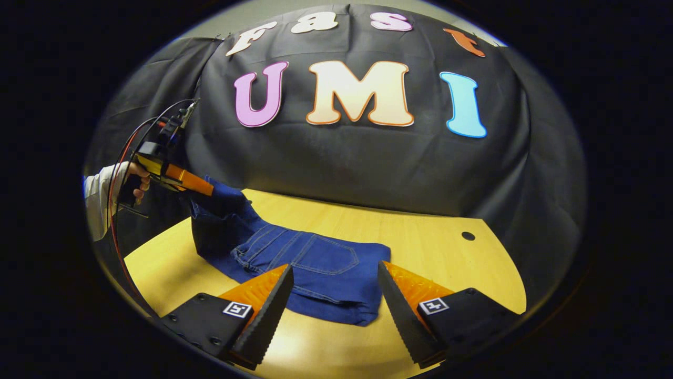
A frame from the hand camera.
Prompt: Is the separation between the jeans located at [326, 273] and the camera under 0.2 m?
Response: nope

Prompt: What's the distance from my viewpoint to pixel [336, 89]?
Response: approximately 0.478 m

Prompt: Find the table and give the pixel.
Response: [447, 252]

